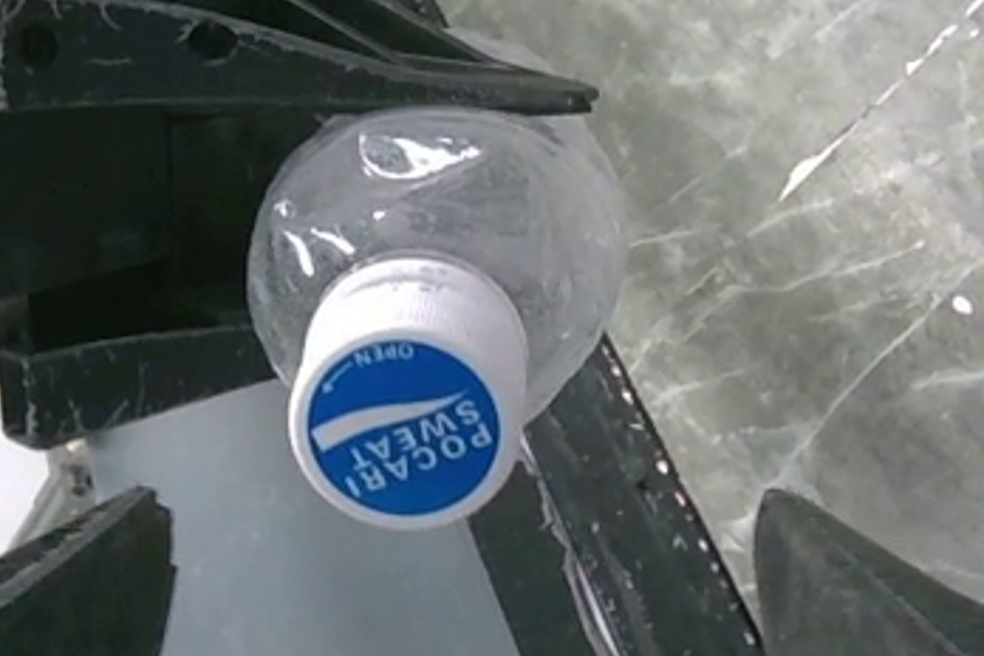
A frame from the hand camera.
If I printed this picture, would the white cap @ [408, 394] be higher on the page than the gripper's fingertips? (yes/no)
Yes.
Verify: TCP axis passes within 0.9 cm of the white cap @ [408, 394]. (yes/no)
no
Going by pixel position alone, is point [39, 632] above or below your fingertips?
Point [39, 632] appears below the fingertips in the picture.
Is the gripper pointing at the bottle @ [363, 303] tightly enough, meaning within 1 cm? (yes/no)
no
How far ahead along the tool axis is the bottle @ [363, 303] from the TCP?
The bottle @ [363, 303] is 1.7 cm ahead.
